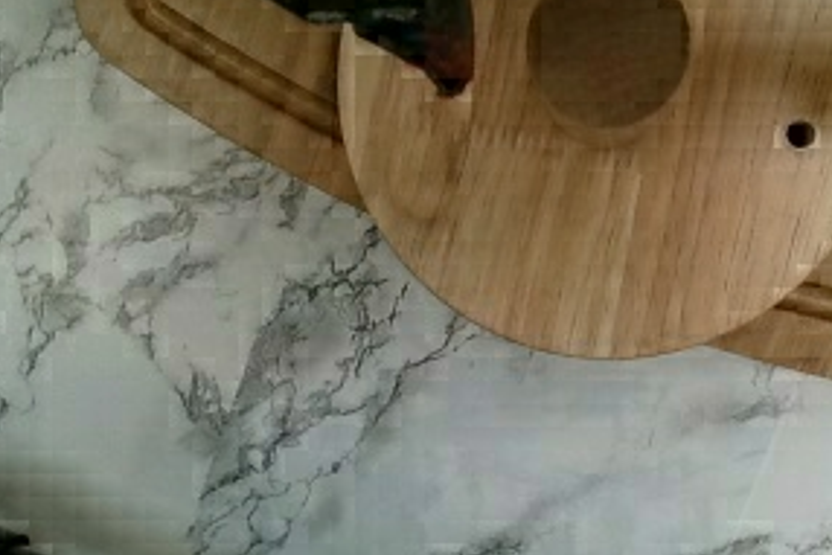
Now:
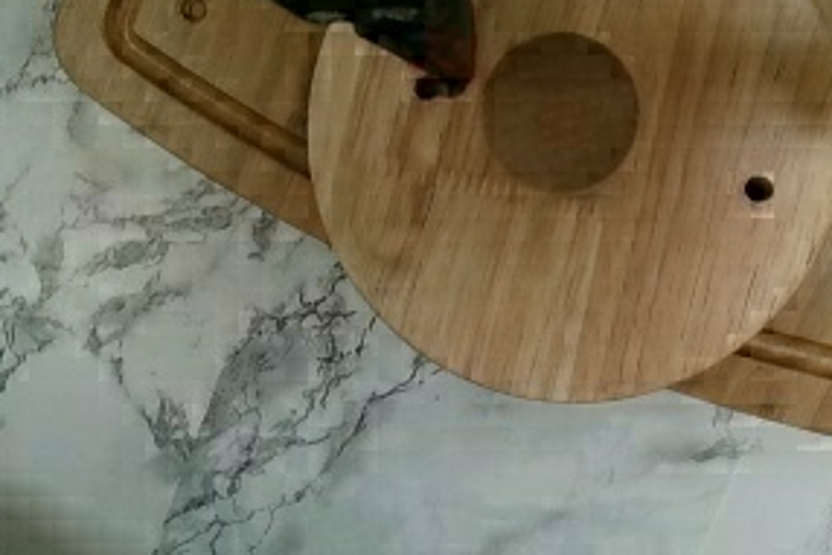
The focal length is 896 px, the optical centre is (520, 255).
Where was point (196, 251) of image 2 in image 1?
[224, 222]
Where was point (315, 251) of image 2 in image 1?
[346, 218]
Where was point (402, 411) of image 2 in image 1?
[437, 378]
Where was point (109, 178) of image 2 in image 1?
[133, 151]
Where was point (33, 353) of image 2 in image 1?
[62, 330]
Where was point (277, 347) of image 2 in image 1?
[309, 317]
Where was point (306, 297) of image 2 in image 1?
[338, 266]
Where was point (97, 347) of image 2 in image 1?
[127, 322]
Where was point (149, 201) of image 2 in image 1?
[176, 173]
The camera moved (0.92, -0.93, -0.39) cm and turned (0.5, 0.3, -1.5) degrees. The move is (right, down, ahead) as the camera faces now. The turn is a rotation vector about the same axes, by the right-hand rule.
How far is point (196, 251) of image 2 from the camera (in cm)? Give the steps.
Same point in image 1: (224, 222)
Lens distortion: small
Corrected for the turn = (224, 222) rotated by (-0.5, -0.3, 1.5) degrees = (220, 222)
Shift in y = 222 - 251 = -29 px
Pixels from centre = 222 - 255 = -33 px
Depth = (focal length × move down - pixels from centre × move ahead) / shift = (896 × (-0.93) - (-33) × (-0.39)) / (-29) = (-833.28 - 12.87) / (-29) = -846.15 / (-29) = 29.2 cm
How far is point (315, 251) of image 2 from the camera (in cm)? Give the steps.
Same point in image 1: (346, 218)
Lens distortion: small
Corrected for the turn = (346, 218) rotated by (-0.5, -0.3, 1.5) degrees = (342, 221)
Shift in y = 221 - 251 = -30 px
Pixels from centre = 221 - 255 = -34 px
Depth = (focal length × move down - pixels from centre × move ahead) / shift = (896 × (-0.93) - (-34) × (-0.39)) / (-30) = (-833.28 - 13.26) / (-30) = -846.54 / (-30) = 28.2 cm
